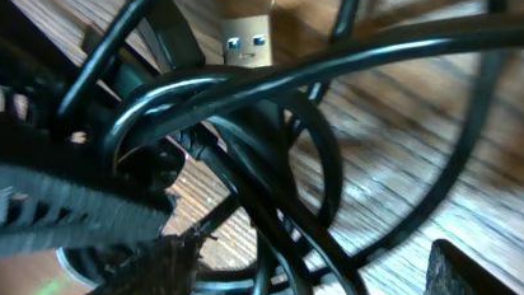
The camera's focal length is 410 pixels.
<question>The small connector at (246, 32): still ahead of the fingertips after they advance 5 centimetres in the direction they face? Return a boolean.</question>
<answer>false</answer>
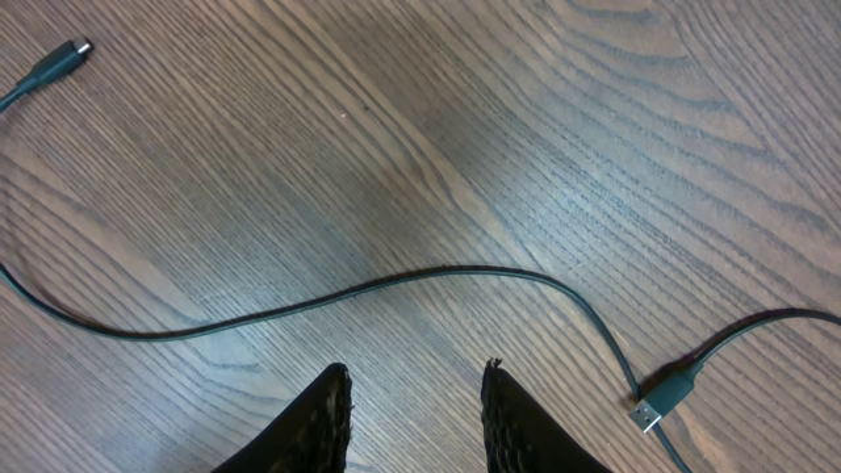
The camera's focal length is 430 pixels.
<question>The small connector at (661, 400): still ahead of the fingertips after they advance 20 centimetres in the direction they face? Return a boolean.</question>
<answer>false</answer>
